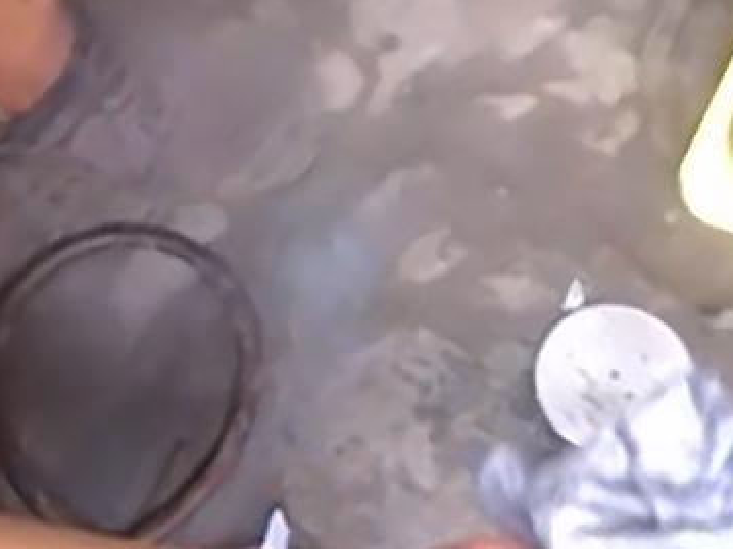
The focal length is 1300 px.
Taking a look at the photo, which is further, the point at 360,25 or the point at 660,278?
the point at 360,25

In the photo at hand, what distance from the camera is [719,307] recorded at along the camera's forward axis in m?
0.671

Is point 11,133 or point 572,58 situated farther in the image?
point 572,58

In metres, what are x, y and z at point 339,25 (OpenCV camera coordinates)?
(-0.015, -0.142, 0.748)

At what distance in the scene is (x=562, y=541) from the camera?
407mm

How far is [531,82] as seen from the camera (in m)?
0.745

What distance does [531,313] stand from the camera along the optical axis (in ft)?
2.222

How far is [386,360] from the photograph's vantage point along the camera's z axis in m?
0.687

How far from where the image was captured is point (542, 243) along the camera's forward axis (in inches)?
26.99

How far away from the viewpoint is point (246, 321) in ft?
2.302

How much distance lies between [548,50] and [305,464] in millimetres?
279

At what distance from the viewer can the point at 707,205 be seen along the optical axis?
42.6cm

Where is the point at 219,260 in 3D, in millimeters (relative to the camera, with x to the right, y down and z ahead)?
(-81, -8, 714)

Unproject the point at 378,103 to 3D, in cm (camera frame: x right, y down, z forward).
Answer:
(0.7, -9.7, 73.8)

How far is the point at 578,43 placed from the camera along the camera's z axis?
2.471ft

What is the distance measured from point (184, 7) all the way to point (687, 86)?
0.290 meters

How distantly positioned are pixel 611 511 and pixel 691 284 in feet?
0.937

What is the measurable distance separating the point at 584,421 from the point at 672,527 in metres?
0.234

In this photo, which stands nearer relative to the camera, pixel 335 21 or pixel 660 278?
pixel 660 278

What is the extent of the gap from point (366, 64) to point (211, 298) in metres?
0.160

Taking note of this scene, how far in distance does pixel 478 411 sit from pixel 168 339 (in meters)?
0.173
